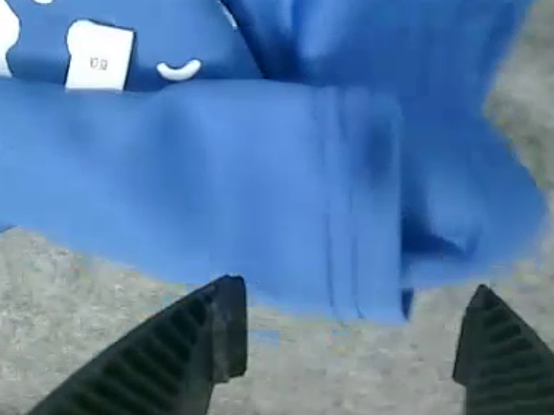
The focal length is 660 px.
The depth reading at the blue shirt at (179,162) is 6.5 in.
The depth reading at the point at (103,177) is 6.5 in.
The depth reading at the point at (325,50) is 6.6 in.
